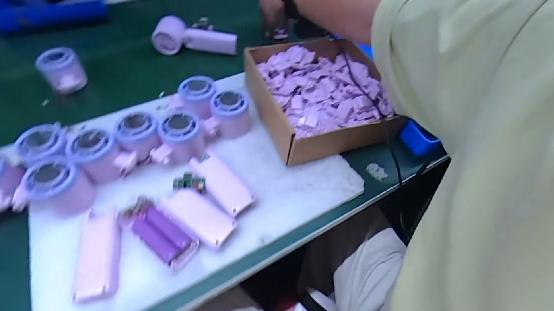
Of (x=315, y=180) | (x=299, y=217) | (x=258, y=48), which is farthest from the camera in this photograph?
(x=258, y=48)

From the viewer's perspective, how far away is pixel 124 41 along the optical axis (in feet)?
2.10

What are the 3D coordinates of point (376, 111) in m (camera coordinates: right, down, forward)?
(0.153, -0.068, 0.438)

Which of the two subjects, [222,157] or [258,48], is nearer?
[222,157]

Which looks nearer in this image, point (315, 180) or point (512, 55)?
point (512, 55)

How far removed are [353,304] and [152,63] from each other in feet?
2.20

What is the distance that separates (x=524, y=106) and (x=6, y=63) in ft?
2.92

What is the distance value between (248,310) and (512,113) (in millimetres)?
395

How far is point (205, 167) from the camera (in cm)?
37.9

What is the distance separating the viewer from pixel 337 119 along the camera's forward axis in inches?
17.23

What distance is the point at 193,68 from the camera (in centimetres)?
65.1

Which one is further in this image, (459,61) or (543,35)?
(459,61)

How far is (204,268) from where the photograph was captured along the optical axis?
1.075 ft

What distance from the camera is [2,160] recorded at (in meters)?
0.34

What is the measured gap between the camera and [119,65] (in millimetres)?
695

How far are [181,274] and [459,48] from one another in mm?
360

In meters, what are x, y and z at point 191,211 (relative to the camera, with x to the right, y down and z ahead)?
(-0.104, 0.068, 0.347)

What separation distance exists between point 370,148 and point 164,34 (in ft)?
1.43

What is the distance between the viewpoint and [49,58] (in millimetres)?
458

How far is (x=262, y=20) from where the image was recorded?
59.8cm

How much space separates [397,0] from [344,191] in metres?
0.24

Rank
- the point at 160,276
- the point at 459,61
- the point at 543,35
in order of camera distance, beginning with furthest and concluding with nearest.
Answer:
1. the point at 160,276
2. the point at 459,61
3. the point at 543,35

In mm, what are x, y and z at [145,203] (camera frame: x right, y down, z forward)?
(-162, 60, 350)
